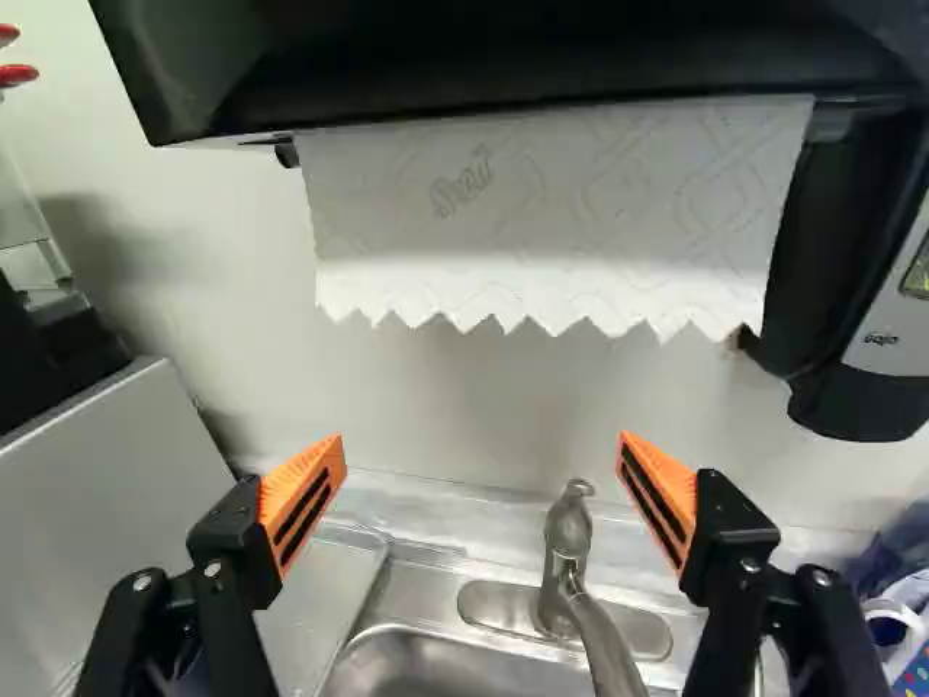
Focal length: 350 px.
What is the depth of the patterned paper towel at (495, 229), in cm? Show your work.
Physical size ~ 19.9 cm
Edges: (315, 238), (779, 216)
Size in the image = sqrt((779 - 315)**2 + (238 - 216)**2) = 465 px
Depth = focal length * physical size / size in the image = 350 * 19.9 / 465 = 15.0 cm
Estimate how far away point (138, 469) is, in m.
0.381
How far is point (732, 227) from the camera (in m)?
0.134
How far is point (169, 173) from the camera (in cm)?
36.8
